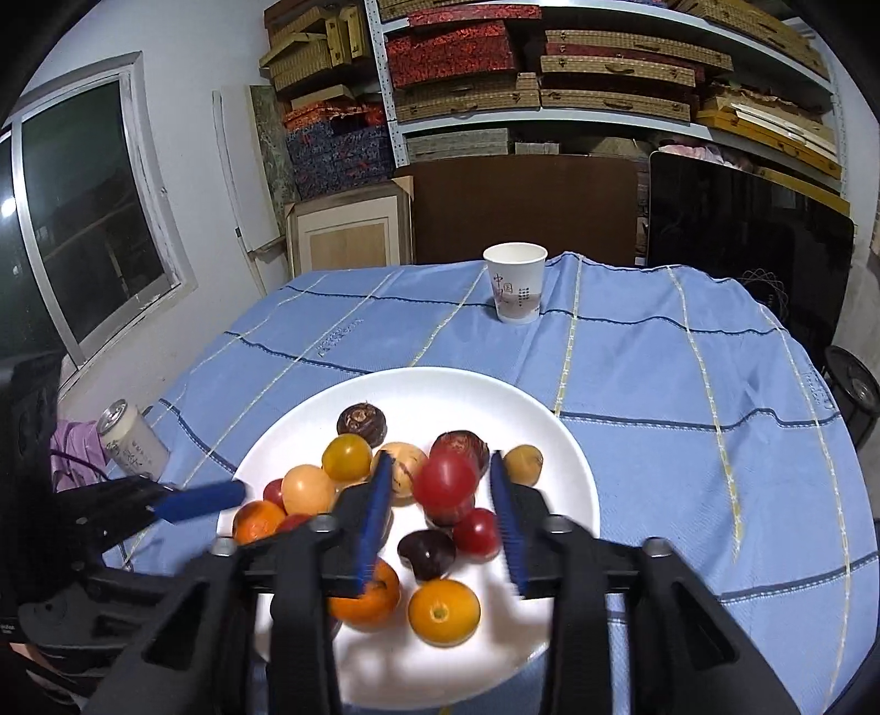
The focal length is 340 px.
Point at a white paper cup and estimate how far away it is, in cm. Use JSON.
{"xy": [515, 267], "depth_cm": 34.2}
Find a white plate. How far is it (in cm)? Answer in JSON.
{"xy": [499, 651], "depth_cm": 12.7}
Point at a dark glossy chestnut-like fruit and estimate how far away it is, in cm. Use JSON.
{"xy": [429, 549], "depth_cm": 17.1}
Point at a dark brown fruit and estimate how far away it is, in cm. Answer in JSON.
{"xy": [364, 421], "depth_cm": 26.0}
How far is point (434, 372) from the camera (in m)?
0.288
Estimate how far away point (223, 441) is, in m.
0.305
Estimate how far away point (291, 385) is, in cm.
36.5
